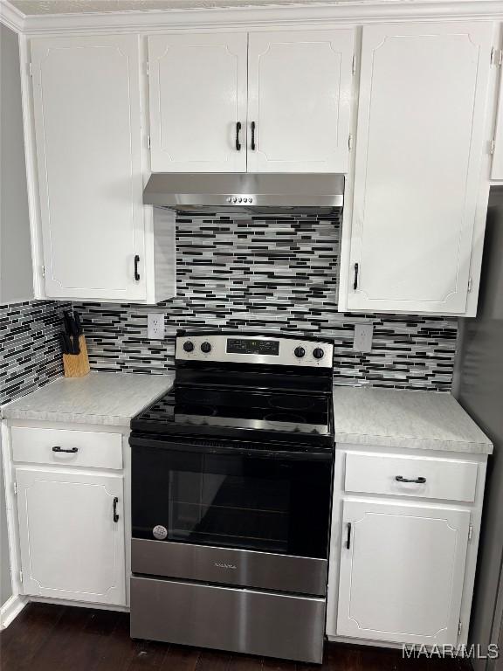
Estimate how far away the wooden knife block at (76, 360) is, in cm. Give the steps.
Endpoints: (79, 336), (85, 376)
True size ≈ 19.1 cm
Size in pixels = √((85 - 79)² + (376 - 336)²) = 40 px
Focal length ≈ 510 px
Distance from the camera = focal length × true size / size in pixels = 510 × 19.1 / 40 = 243.5 cm
